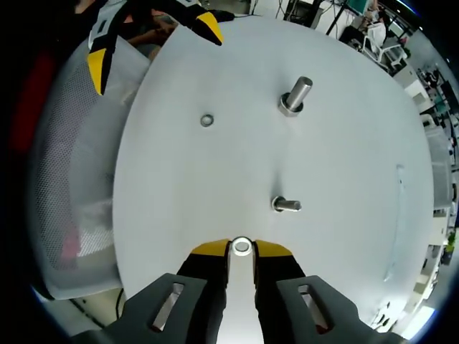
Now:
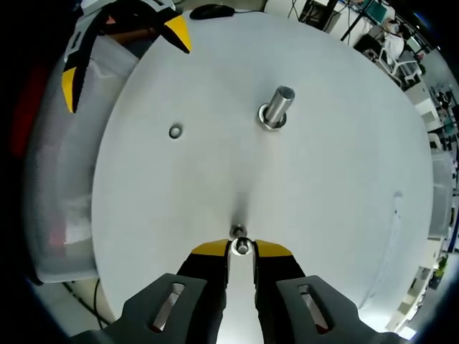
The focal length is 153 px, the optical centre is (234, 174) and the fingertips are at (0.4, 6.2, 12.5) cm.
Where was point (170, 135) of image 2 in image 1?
[201, 124]
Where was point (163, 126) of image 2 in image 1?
[193, 115]
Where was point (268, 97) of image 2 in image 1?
[287, 87]
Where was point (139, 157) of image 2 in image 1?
[169, 147]
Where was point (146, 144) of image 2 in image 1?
[176, 133]
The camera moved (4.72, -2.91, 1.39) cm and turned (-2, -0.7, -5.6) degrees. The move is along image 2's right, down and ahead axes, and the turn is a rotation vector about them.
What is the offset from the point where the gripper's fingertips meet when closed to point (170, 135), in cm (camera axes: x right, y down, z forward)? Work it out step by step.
Match in image 1: (201, 124)
Lens distortion: too large to triangulate
Depth ≈ 17.7 cm
Right of the camera ≈ -8.1 cm
Down from the camera ≈ -5.0 cm
From the fingertips = (right, down, depth) - fingertips = (-8.1, -5.0, 17.7) - (0.4, 6.2, 12.5) = (-8.5, -11.2, 5.2) cm
Would closing now pinch that exact spot? no
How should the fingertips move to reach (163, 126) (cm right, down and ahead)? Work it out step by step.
Match in image 1: (193, 115)
Lens distortion: too large to triangulate
Depth ≈ 17.9 cm
Right of the camera ≈ -9.5 cm
Down from the camera ≈ -6.4 cm
From the fingertips = (right, down, depth) - fingertips = (-9.5, -6.4, 17.9) - (0.4, 6.2, 12.5) = (-9.9, -12.6, 5.4) cm
Would closing now pinch that exact spot? no
